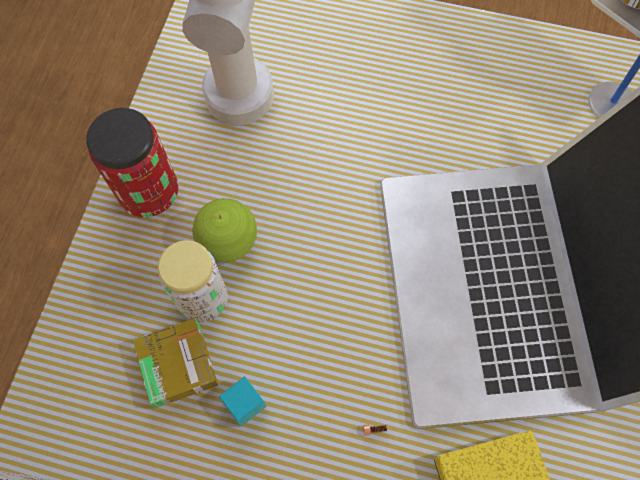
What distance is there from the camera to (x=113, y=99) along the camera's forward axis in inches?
76.98

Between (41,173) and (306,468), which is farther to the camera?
(41,173)

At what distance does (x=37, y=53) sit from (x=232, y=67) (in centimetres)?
135.4

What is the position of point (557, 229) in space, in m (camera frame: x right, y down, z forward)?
(0.300, -0.013, 0.905)

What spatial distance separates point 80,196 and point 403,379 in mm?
1258

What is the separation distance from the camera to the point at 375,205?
936mm

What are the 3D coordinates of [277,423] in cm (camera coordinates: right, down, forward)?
(-4.9, 21.4, 83.2)

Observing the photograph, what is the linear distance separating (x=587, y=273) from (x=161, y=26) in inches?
61.64

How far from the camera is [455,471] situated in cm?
77.5

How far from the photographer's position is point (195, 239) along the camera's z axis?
868 mm

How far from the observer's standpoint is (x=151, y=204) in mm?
899

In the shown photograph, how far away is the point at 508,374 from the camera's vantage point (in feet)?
2.745

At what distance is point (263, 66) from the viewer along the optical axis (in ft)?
3.212

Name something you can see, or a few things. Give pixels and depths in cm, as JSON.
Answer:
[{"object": "laptop", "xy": [522, 281], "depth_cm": 88.0}, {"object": "block", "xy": [243, 401], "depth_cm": 80.5}]

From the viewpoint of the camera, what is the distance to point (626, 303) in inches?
31.09

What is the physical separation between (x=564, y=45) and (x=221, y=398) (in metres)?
0.687

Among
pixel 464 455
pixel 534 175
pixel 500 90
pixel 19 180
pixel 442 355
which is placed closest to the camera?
pixel 464 455

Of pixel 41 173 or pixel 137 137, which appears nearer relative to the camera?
pixel 137 137
